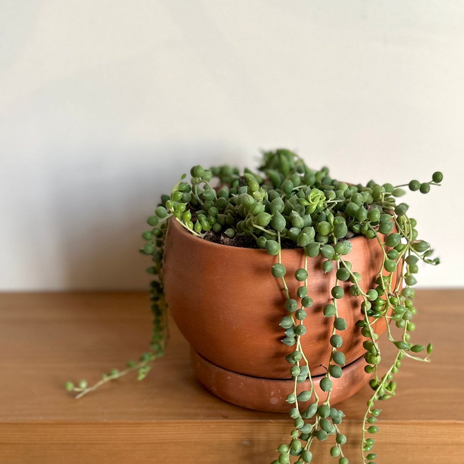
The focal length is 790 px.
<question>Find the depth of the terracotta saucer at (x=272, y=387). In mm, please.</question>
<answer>Looks like 475 mm.</answer>
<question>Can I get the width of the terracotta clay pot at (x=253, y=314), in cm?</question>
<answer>11.8 cm or so.</answer>
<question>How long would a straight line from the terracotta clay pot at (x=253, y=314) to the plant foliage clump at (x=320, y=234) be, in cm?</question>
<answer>Roughly 5.8 cm in a straight line.</answer>
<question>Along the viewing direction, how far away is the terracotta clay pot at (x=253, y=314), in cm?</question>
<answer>Maybe 44.2 cm.</answer>
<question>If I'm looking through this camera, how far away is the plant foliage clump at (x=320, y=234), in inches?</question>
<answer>Its depth is about 17.1 in.</answer>
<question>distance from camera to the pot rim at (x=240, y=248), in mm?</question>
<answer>The camera is 436 mm from the pot rim at (x=240, y=248).</answer>
